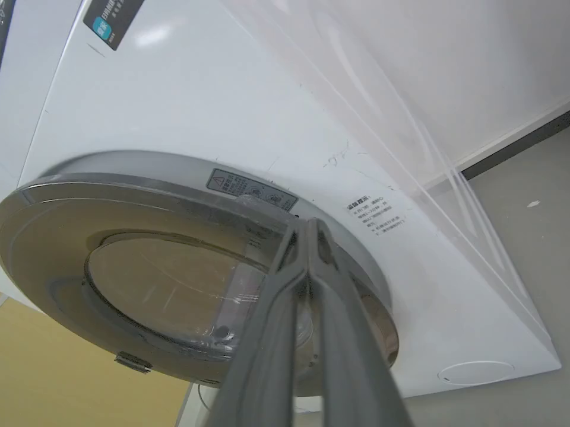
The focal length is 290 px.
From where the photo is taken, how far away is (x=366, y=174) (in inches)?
8.77

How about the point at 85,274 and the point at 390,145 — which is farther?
the point at 85,274

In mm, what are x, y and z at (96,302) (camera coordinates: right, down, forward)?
(-277, 131, 441)

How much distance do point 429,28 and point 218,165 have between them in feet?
1.828

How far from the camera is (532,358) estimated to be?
1.325 ft

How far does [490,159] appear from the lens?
2.343ft

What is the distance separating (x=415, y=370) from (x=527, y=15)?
0.687 meters

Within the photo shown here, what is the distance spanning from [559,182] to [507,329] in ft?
1.471

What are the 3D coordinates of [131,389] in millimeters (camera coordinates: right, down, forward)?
(-533, 611, 1031)

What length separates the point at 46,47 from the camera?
0.670ft

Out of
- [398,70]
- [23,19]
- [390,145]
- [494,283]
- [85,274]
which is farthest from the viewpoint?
[398,70]

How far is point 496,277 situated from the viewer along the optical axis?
0.336 metres

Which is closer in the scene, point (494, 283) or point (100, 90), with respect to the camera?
point (100, 90)

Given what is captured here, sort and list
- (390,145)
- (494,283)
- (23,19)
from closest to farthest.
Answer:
(23,19), (390,145), (494,283)

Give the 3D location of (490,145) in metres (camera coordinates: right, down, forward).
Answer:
(0.509, -0.169, 0.686)

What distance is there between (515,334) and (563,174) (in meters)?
0.457

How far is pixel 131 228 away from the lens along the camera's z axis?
257 millimetres

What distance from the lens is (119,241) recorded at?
32.7cm

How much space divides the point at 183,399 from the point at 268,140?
4.085 ft

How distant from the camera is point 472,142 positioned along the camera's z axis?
2.265ft

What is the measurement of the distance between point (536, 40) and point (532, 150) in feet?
0.874

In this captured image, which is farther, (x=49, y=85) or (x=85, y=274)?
(x=85, y=274)

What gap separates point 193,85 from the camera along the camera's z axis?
20.1 centimetres
